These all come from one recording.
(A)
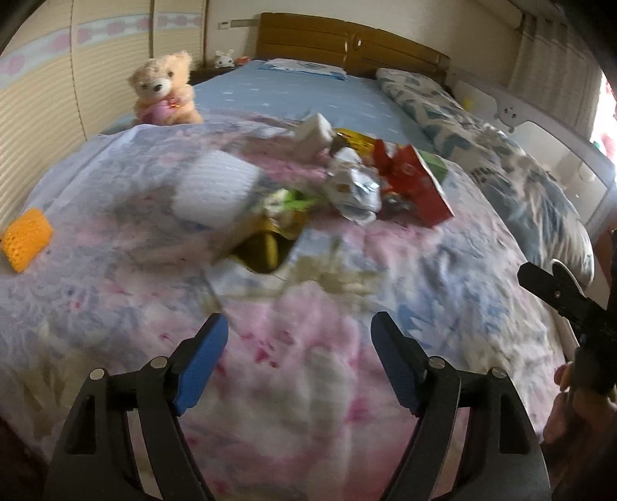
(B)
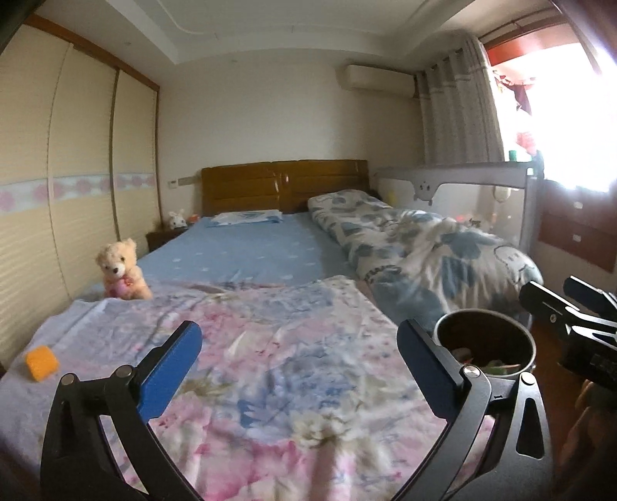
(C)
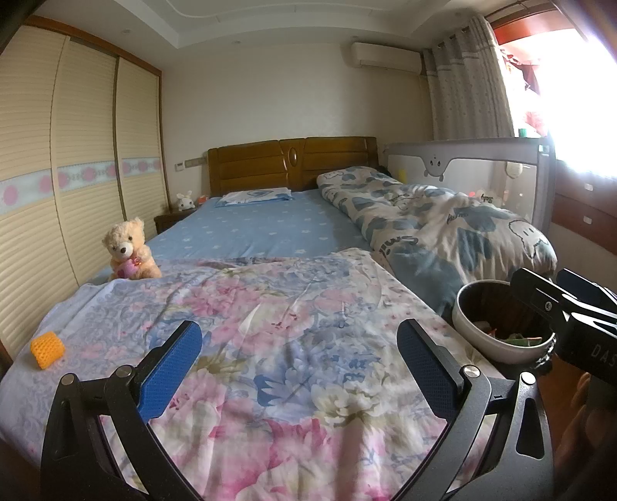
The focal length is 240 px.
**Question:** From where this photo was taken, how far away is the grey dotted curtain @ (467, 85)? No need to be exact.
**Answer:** 1.33 metres.

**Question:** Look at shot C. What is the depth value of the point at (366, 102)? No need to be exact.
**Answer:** 2.13 metres.

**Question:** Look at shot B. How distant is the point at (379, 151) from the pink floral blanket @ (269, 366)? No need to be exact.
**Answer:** 2.63 metres.

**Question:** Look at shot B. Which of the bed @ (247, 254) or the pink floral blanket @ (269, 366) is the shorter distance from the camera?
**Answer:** The pink floral blanket.

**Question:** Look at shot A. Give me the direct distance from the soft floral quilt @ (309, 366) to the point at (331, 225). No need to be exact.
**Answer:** 0.13 metres.

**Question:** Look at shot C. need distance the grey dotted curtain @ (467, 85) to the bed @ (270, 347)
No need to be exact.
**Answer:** 2.52 metres.

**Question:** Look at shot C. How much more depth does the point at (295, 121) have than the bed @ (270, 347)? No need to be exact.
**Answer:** 1.92 metres.

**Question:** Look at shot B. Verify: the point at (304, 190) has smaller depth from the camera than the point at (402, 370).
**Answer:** No.

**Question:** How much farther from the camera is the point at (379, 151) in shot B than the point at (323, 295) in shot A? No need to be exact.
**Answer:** 2.21 metres.

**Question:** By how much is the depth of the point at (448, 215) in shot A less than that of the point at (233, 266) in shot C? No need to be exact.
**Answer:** 0.50 metres.

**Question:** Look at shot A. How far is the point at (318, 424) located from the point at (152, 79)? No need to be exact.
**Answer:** 0.58 metres.

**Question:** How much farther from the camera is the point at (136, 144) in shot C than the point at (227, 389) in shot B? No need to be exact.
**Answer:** 1.50 metres.

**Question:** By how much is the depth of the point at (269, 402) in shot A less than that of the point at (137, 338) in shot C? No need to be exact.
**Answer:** 0.20 metres.

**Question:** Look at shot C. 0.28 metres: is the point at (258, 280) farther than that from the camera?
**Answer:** Yes.

